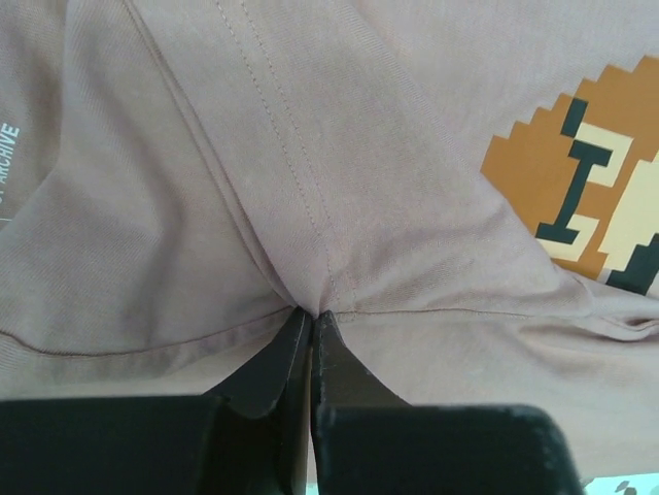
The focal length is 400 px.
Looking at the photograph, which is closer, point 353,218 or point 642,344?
point 353,218

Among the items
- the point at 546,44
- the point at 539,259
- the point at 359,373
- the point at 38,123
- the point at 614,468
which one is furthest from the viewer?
the point at 614,468

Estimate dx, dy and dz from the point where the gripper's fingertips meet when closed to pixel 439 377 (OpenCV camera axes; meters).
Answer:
(0.054, 0.032, 0.028)

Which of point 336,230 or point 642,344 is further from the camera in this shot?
point 642,344

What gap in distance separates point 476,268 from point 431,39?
0.082 m

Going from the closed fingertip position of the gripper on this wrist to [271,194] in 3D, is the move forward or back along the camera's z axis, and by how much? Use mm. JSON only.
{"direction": "back", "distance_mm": 19}

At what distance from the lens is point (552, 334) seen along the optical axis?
7.15 inches

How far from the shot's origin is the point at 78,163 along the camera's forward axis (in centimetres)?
11.5

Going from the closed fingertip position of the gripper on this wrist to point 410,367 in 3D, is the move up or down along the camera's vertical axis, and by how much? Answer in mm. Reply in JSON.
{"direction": "down", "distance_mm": 26}

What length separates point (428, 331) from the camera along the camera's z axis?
0.168m

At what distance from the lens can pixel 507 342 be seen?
177 millimetres

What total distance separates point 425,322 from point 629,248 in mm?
100

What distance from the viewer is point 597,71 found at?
14.6cm

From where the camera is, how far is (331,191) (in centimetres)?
13.4

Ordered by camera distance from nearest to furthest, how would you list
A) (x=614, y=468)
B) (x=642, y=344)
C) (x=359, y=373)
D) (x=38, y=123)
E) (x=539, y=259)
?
1. (x=359, y=373)
2. (x=38, y=123)
3. (x=539, y=259)
4. (x=642, y=344)
5. (x=614, y=468)

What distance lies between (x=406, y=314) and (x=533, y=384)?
0.081 m

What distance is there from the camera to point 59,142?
11.4cm

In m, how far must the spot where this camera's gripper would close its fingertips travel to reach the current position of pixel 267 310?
0.018

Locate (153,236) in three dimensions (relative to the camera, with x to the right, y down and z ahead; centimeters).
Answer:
(-5.6, -0.4, 12.4)

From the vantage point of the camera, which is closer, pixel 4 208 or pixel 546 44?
pixel 4 208

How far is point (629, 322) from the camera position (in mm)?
190

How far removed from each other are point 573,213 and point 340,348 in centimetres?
12.1

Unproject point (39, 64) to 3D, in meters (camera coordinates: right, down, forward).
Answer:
(-0.079, -0.050, 0.106)

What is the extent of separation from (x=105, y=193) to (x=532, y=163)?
0.148 meters

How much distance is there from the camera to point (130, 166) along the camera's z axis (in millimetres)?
118

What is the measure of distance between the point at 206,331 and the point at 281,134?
0.075 meters

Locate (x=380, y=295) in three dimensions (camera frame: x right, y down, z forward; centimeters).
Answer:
(1.7, 1.7, 15.1)
